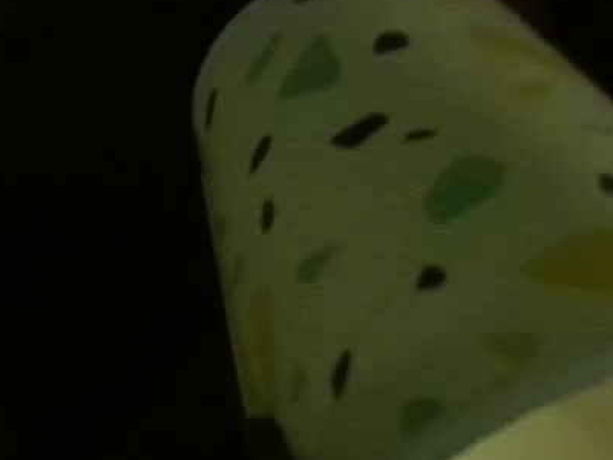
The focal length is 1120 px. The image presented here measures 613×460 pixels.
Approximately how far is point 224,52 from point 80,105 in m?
0.036

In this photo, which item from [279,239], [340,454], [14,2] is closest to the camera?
[340,454]

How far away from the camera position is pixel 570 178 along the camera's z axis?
0.154 meters

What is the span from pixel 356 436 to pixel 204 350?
15.1cm

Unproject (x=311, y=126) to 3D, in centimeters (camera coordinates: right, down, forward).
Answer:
(0.0, -1.6, 17.9)

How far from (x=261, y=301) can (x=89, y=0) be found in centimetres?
7.6

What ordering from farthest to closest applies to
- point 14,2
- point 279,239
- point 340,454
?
1. point 14,2
2. point 279,239
3. point 340,454

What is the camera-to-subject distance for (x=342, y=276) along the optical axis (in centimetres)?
15.7

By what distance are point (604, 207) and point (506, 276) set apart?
16 millimetres

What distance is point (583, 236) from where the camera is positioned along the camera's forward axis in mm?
145

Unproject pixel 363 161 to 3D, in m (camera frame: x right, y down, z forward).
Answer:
(0.008, -0.010, 0.168)

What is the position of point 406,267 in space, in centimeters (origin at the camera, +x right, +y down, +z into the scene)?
(1.2, 0.5, 15.1)

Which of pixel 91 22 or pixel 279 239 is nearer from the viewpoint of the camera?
pixel 279 239

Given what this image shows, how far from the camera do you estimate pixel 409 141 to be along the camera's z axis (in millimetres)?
166

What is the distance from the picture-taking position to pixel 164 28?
0.720 feet

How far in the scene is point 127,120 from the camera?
0.232 meters

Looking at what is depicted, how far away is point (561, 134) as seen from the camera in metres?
0.163

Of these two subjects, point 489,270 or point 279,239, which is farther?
point 279,239

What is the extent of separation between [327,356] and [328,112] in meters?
0.045

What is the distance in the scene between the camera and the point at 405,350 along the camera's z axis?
0.466ft

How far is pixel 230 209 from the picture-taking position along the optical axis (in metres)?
0.187

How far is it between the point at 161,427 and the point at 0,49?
0.129m
